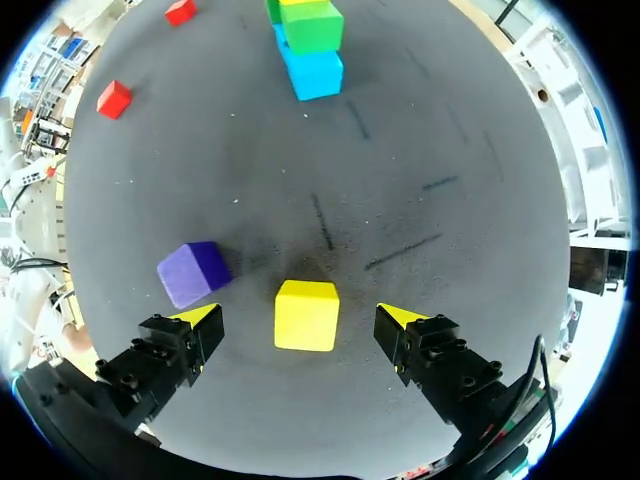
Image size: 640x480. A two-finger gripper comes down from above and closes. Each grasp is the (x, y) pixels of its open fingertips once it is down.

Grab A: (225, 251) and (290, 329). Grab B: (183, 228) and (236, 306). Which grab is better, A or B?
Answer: B

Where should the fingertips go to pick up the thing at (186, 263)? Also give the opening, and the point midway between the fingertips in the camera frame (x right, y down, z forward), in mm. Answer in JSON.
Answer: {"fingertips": [[180, 236], [223, 308]], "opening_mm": 55, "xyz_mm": [-68, 25, 122]}

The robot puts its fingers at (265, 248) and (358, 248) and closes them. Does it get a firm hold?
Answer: No

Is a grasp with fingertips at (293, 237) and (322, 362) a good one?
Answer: Yes

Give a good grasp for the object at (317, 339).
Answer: [[265, 304], [354, 307]]

